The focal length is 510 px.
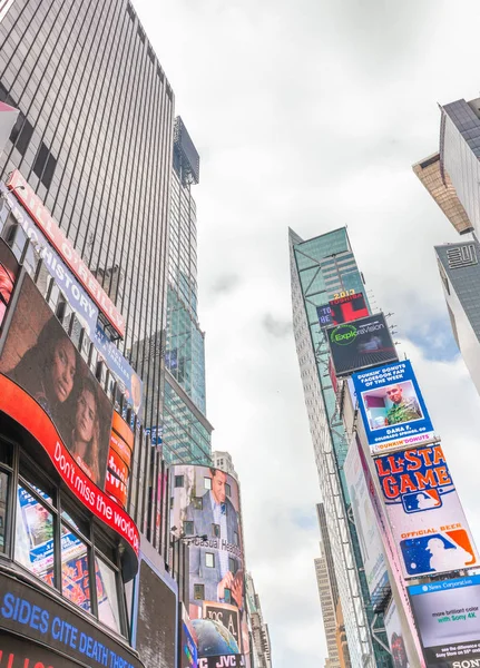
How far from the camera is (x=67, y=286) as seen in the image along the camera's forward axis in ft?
94.7

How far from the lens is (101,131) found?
7769 centimetres

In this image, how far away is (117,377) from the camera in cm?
3359

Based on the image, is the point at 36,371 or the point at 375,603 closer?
the point at 36,371

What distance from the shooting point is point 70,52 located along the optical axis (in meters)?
73.2

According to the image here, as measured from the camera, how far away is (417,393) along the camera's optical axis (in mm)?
56969

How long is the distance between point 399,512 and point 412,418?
34.7 feet

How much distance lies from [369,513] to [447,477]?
9.46 metres

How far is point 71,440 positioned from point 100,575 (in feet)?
11.9

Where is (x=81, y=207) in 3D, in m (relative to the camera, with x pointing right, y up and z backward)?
(-20.18, 16.13, -64.62)

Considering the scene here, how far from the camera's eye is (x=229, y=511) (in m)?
55.0

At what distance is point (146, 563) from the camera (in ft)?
74.2

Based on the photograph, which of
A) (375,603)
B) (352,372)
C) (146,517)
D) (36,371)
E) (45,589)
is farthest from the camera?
(352,372)

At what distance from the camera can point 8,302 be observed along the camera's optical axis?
1212 cm

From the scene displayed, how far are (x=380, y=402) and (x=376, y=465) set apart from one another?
795 cm

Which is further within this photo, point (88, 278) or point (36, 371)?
point (88, 278)

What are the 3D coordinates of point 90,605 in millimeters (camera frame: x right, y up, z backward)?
(-3444, -6257, -11688)

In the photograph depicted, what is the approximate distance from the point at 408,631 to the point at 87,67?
83.7 meters

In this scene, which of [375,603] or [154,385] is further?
[154,385]

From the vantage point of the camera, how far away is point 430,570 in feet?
149

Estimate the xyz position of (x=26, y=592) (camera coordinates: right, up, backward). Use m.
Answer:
(-3.49, -4.22, -8.26)

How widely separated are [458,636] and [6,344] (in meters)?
41.6

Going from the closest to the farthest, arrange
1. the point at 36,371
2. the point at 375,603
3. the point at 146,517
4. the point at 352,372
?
the point at 36,371, the point at 146,517, the point at 375,603, the point at 352,372
